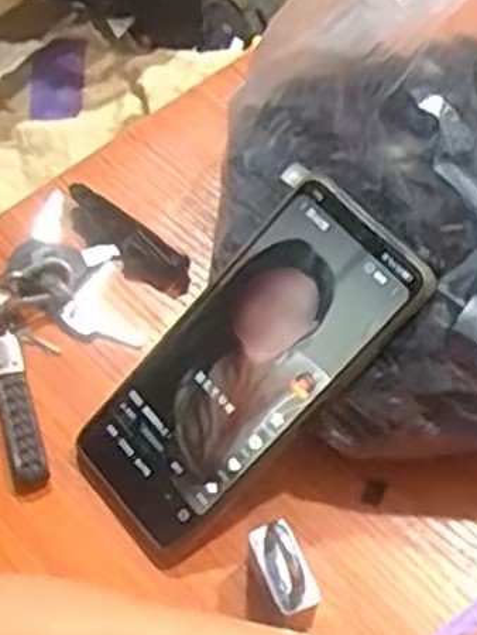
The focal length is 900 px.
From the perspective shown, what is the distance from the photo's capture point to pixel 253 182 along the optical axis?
437 millimetres

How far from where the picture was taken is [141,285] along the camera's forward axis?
48.5 cm

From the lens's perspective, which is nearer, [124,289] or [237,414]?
[237,414]

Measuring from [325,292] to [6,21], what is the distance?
611 millimetres

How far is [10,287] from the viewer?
46.1 cm

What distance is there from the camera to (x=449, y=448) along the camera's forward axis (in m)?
0.403

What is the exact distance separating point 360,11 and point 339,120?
0.145 feet

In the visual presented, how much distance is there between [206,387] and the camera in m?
0.400

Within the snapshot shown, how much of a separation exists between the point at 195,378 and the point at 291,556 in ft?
0.314

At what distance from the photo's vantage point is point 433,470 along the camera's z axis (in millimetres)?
421

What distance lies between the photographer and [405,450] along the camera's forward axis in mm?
401

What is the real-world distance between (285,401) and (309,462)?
0.033 m

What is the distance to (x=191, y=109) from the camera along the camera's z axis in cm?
54.7

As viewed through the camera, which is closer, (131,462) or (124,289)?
(131,462)

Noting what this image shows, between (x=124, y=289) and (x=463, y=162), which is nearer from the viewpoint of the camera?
(x=463, y=162)

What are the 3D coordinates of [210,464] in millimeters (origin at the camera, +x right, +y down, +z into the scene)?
(-12, 65, 392)

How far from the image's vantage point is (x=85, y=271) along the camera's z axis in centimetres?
48.8

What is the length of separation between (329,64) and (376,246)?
8.9cm

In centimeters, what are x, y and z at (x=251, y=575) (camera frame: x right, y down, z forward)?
(0.6, 11.7, 39.6)

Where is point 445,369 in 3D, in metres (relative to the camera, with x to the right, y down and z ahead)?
(0.086, 0.022, 0.378)

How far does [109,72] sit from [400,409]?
0.659m
